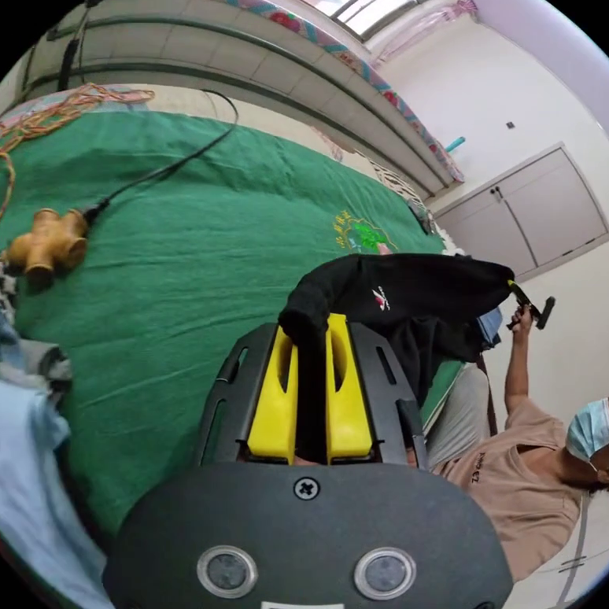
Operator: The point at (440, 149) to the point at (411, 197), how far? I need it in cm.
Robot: Estimated: 119.8 cm.
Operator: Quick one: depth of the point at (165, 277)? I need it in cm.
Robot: Maybe 24.5 cm.
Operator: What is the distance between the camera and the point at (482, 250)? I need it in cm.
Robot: Maybe 203.3 cm.
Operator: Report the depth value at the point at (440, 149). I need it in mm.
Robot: Roughly 1574 mm from the viewpoint.
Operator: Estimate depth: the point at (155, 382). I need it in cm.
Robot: Somewhere near 19.8 cm.
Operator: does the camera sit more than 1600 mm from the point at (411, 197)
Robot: No.
